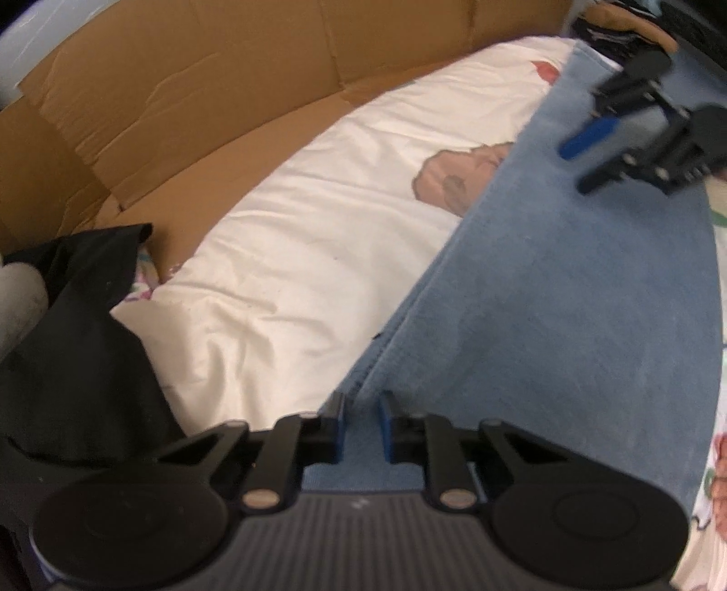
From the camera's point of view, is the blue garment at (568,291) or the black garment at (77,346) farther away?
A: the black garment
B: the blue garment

B

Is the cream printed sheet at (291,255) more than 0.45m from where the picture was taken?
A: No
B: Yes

A

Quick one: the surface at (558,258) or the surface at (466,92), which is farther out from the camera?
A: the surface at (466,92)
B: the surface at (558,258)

A

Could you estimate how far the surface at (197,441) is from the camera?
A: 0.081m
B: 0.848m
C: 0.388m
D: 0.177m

A

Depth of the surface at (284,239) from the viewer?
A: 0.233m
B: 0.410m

A

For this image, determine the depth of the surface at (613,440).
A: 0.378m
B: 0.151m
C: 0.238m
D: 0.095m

B

